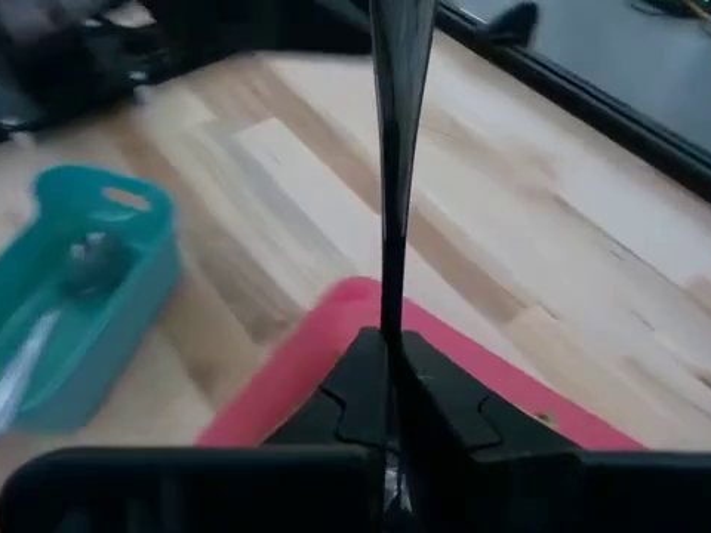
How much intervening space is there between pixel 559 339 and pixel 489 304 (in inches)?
1.93

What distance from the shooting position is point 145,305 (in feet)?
0.926

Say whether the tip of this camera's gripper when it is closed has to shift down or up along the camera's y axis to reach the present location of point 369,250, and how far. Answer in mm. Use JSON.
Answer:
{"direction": "up", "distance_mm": 30}

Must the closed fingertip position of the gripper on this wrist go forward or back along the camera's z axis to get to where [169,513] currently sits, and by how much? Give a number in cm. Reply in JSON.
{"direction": "back", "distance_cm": 7.4}

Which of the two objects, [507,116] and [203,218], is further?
[507,116]

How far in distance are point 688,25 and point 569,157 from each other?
2.653 meters

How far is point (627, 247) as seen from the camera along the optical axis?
14.24 inches

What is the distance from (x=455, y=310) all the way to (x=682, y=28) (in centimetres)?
278.8

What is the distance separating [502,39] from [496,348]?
33.9 centimetres

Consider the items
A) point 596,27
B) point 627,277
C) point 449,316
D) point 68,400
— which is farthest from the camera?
point 596,27

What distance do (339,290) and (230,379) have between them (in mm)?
94

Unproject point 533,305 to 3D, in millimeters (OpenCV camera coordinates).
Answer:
(121, 27, 329)

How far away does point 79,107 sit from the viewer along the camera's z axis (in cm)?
40.6

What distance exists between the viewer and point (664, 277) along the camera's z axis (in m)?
0.348

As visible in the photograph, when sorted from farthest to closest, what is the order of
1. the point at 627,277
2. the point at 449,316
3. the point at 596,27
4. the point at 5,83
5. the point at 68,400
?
the point at 596,27
the point at 5,83
the point at 627,277
the point at 449,316
the point at 68,400

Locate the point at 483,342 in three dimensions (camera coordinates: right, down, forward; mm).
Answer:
(82, 49, 311)

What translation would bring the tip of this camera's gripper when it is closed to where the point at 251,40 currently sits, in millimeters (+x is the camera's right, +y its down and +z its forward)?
(-46, -101, 65)

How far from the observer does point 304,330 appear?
240mm

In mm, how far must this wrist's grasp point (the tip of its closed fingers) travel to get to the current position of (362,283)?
145

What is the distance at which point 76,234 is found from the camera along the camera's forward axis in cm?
32.3

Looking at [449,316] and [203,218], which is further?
[203,218]

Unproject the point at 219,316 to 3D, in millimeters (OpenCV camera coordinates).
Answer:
(-88, 32, 313)

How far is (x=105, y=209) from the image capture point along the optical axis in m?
0.322

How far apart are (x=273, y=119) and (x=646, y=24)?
2.652 metres

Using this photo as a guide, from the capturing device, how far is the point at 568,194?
39.1 cm

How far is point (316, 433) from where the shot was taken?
0.061 metres

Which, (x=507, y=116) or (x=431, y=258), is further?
(x=507, y=116)
